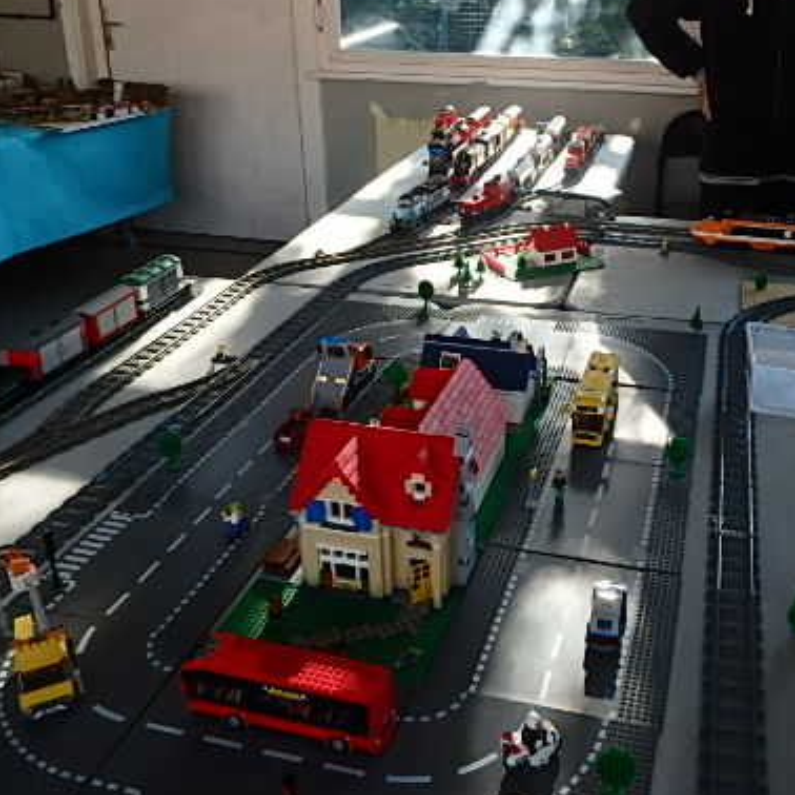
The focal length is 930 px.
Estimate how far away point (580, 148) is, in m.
3.250
